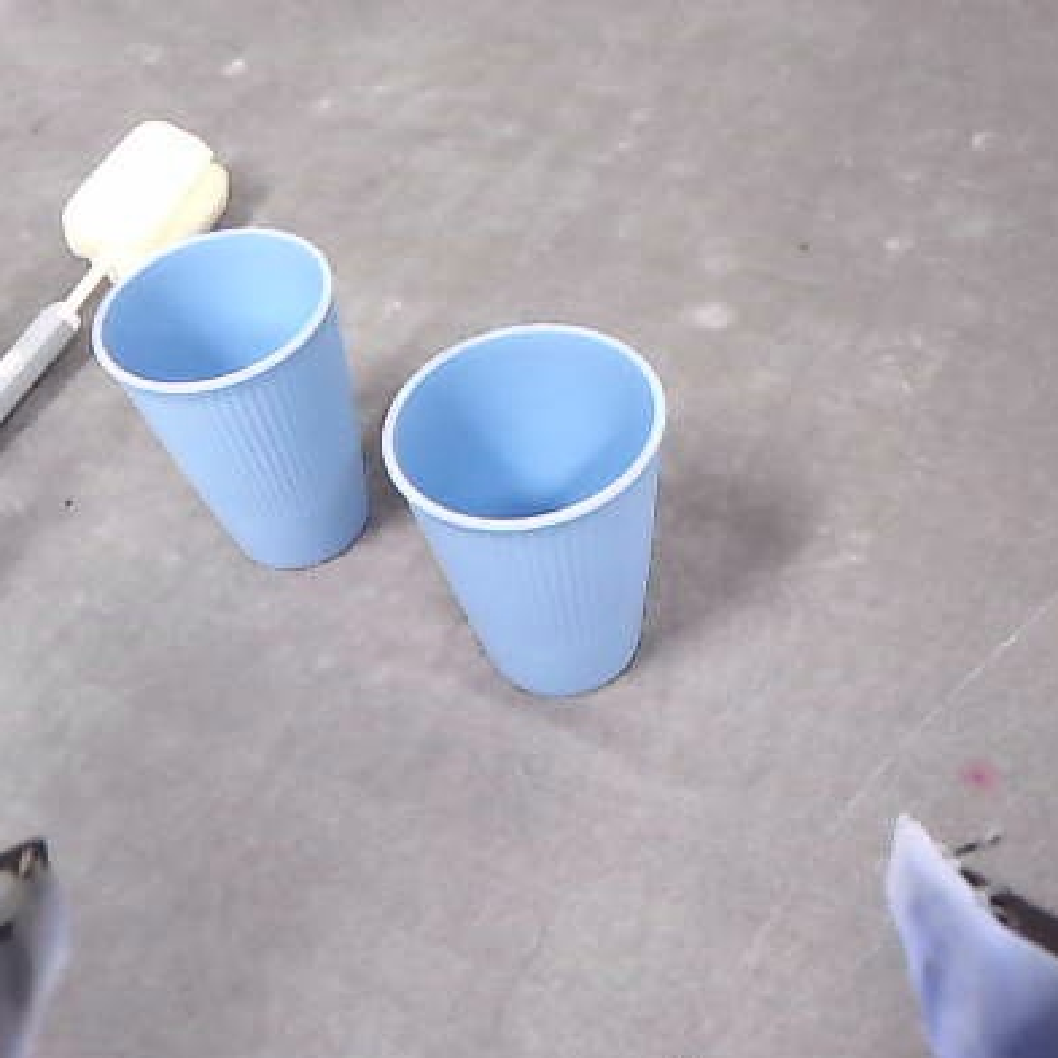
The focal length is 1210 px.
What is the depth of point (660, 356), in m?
0.504
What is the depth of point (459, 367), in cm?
36.7
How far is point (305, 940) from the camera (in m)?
0.381
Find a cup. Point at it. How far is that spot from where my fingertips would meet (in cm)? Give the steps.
Where the fingertips would meet: pixel (488, 876), depth ~ 13.4 cm
Cup: pixel (526, 437), depth ~ 39.6 cm
Ahead = object depth - fingertip depth = 39.6 - 13.4 = 26.2 cm
Right of the fingertips ~ 1.2 cm
Down from the fingertips ~ -9.3 cm
Straight-line distance = sqrt(ahead**2 + right**2 + down**2) = sqrt(26.2**2 + 1.2**2 + (-9.3)**2) = 27.8 cm
